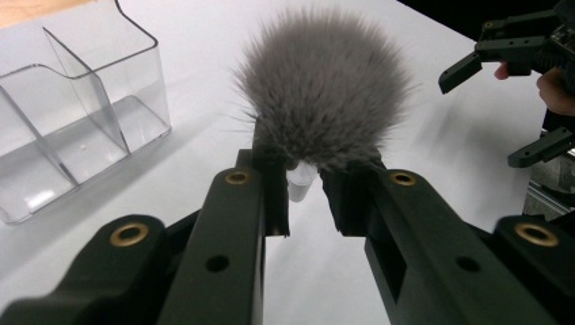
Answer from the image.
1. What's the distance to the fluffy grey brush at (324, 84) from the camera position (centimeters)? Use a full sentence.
Seen from the camera, the fluffy grey brush at (324, 84) lies at a depth of 8.3 cm.
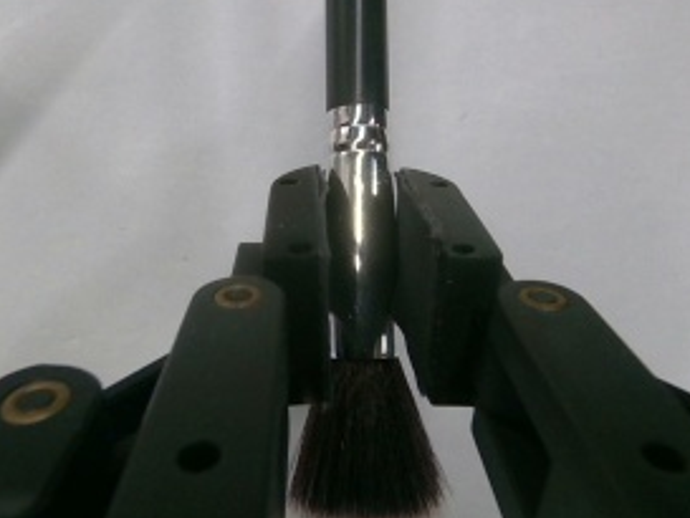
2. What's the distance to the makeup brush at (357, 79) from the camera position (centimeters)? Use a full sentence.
Seen from the camera, the makeup brush at (357, 79) lies at a depth of 10.2 cm.
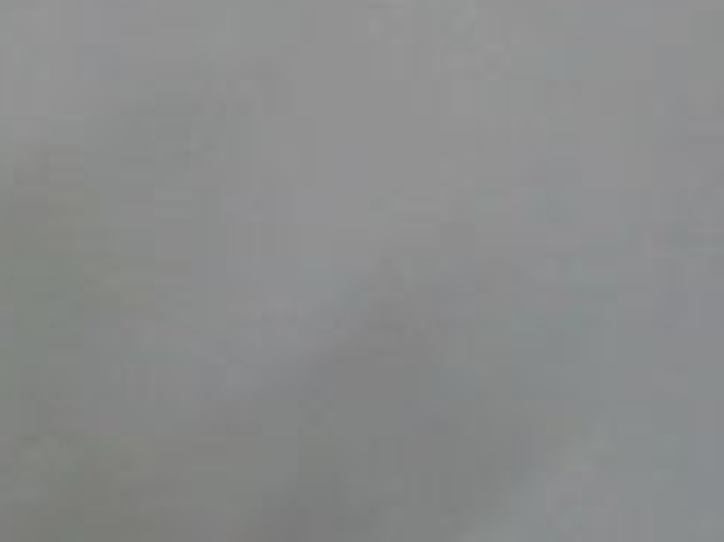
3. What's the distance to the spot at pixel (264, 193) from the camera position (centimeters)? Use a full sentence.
Seen from the camera, the spot at pixel (264, 193) lies at a depth of 20.2 cm.
